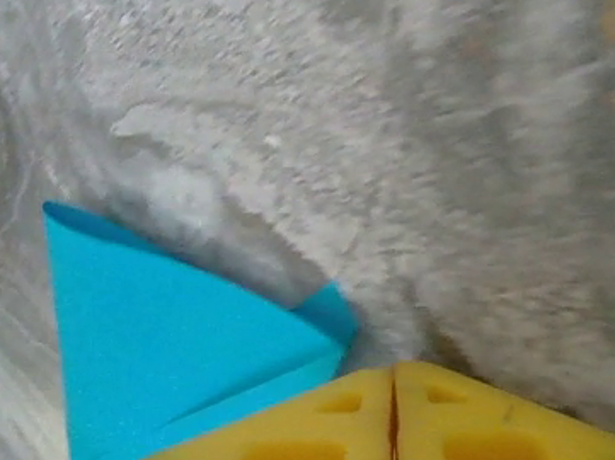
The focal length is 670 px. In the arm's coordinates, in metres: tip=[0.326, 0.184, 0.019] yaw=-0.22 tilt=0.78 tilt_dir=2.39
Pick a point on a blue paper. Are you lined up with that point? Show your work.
Blue paper: pixel (174, 353)
Going straight down, the gripper lands at: (410, 388)
Gap right in the picture: about -0.056 m
Gap up in the picture: about -0.007 m (measured in the arm's xy plane; from this camera angle, the point appears above the landing spot)
Picture right, in the arm's axes = (cos(yaw), sin(yaw)) = (cos(-0.22), sin(-0.22)) = (0.976, -0.218)
Picture up, in the arm's axes = (-sin(yaw), cos(yaw)) = (0.218, 0.976)
Move = gap right * picture right + gap up * picture up = -0.056 * (0.976, -0.218) + (-0.007) * (0.218, 0.976) = (-0.056, 0.005) m
New position = tip + move = (0.326, 0.184) + (-0.056, 0.005) = (0.270, 0.189) m
Distance to move = sqrt((-0.056)^2 + 0.005^2) = 0.056 m
Lined up (within 0.02 m)? 0.056 >= 0.02, so no
